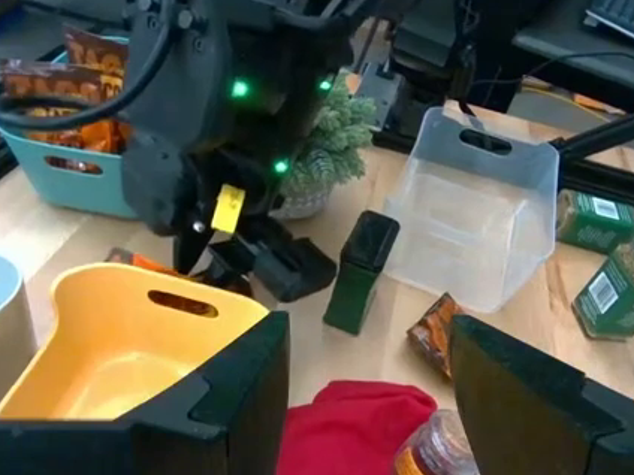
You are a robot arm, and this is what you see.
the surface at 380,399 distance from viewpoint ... 307mm
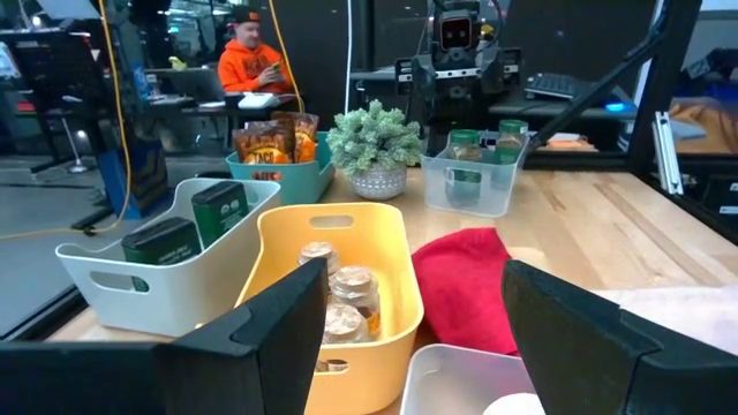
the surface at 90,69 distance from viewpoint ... 2069mm
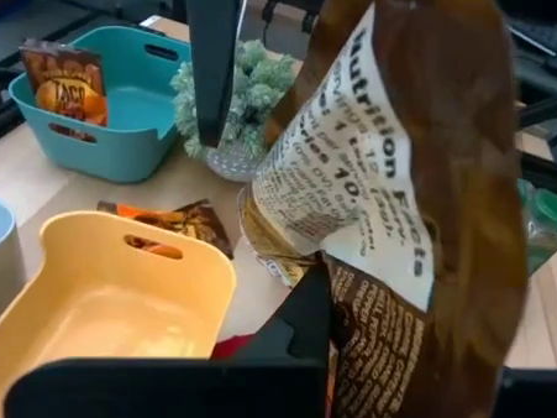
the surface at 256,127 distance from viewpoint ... 400mm
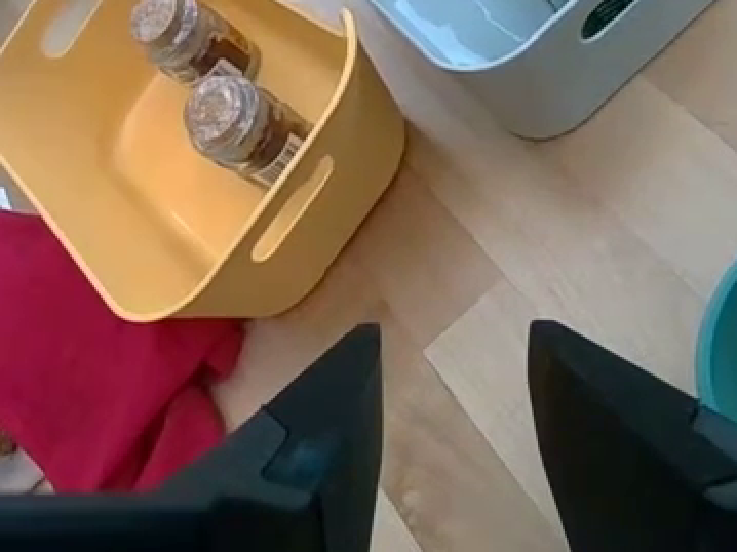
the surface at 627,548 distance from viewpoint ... 73mm
